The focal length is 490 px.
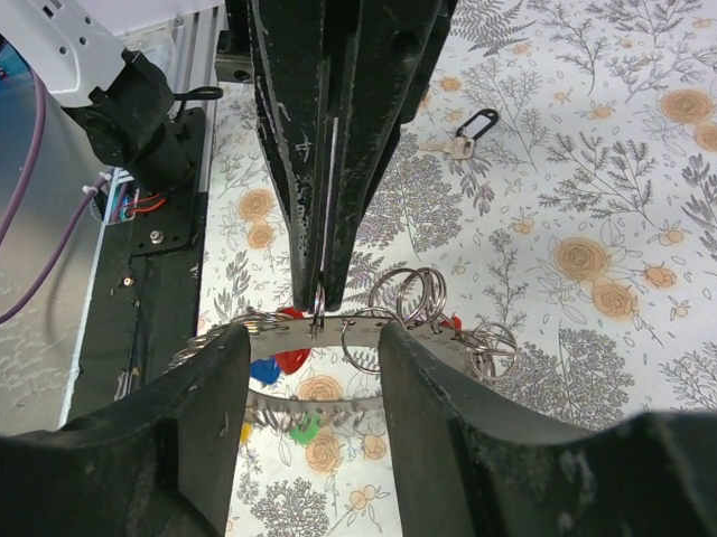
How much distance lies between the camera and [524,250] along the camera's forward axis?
0.416 m

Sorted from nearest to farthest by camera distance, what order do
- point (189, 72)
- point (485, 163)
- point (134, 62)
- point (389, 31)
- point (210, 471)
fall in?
point (210, 471)
point (389, 31)
point (134, 62)
point (485, 163)
point (189, 72)

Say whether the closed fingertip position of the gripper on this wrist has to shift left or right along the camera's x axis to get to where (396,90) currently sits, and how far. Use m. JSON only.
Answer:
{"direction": "right", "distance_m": 0.024}

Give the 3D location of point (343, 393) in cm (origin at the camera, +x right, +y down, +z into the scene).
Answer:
(-1.3, 10.0, 38.7)

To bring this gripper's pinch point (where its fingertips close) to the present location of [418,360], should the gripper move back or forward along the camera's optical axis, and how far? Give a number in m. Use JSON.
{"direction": "back", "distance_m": 0.040}

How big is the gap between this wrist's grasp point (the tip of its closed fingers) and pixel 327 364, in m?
0.259

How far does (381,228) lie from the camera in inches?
17.85

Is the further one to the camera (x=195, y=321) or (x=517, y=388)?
(x=195, y=321)

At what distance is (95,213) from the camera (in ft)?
1.754

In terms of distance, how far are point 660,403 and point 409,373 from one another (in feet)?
1.040

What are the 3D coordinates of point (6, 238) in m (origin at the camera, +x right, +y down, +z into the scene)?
(-0.425, -0.036, 0.545)

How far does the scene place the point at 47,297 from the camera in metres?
0.490

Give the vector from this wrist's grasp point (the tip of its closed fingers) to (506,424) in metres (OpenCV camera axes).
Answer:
(0.036, 0.004, -0.074)

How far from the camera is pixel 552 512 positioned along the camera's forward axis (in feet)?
0.151

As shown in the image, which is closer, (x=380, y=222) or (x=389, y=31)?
(x=389, y=31)

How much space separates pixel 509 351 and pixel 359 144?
282mm

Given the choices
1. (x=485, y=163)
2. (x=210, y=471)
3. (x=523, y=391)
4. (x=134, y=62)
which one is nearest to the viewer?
(x=210, y=471)

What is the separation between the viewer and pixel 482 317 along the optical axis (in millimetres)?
396

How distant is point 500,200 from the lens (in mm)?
443

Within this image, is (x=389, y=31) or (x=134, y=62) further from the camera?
(x=134, y=62)

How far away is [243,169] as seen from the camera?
523 mm

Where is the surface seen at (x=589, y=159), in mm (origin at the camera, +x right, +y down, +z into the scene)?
(203, -96, 446)

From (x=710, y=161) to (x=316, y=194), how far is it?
41.9 centimetres

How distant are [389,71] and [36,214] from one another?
58.4 cm

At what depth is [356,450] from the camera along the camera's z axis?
0.365 metres

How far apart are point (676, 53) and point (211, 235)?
481 mm

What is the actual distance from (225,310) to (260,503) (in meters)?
0.171
